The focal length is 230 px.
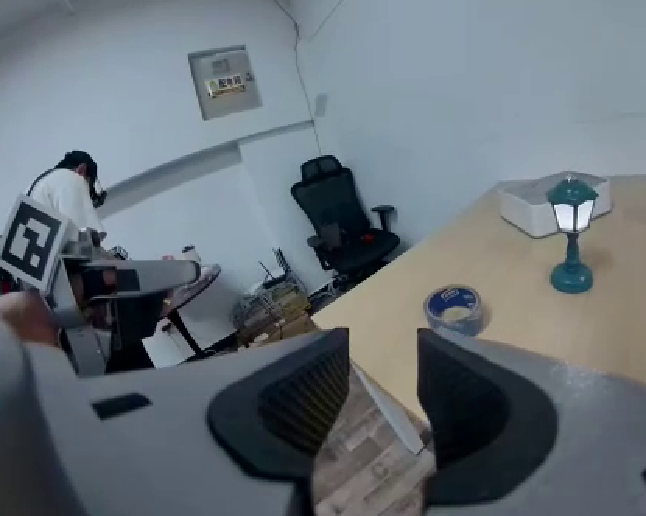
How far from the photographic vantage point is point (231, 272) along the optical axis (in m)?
1.87

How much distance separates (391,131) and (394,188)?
0.40 metres

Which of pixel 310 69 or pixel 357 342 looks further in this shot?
pixel 310 69

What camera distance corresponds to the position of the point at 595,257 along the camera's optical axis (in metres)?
0.26

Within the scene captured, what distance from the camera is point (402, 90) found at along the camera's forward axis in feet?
3.33

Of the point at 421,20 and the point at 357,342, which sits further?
the point at 421,20

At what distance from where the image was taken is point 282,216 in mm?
1888

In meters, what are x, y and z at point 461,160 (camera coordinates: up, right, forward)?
(0.467, 0.667, 0.941)

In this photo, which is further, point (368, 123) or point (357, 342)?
point (368, 123)

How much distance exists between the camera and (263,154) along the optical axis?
5.682 feet

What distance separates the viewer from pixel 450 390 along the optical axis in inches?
3.13

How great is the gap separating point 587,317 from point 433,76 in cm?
115.5

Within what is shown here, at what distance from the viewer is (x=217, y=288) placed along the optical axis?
1.85 metres

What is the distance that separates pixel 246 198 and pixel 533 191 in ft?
5.96

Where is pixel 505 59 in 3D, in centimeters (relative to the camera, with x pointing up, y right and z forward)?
(74.5, 66.2, 51.3)

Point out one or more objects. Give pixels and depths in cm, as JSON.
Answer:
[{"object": "tape", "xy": [455, 308], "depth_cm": 36.9}]

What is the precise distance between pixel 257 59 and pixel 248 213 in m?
1.25

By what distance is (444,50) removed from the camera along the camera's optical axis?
2.278 ft
